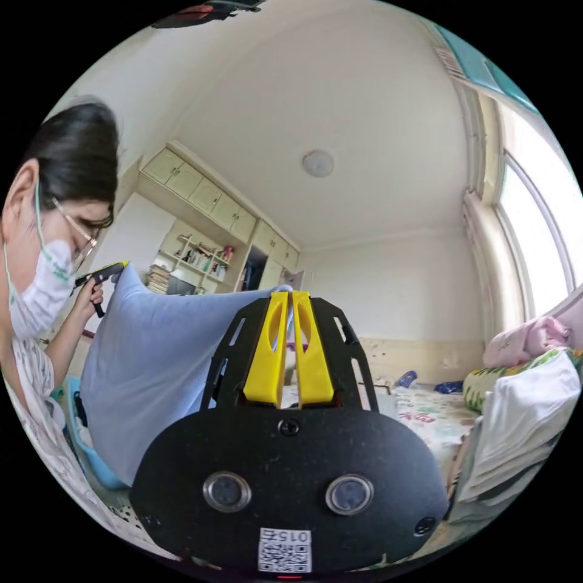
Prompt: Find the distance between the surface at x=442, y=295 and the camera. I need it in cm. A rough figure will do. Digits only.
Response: 195

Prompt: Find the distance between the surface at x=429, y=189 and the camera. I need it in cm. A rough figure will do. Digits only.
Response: 169

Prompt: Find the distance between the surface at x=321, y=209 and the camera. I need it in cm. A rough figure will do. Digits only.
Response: 267

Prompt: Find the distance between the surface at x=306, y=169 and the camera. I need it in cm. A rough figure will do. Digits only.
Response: 200

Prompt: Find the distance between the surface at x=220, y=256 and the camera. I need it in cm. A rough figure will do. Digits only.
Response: 291

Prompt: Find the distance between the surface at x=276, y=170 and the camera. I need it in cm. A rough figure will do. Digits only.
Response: 209

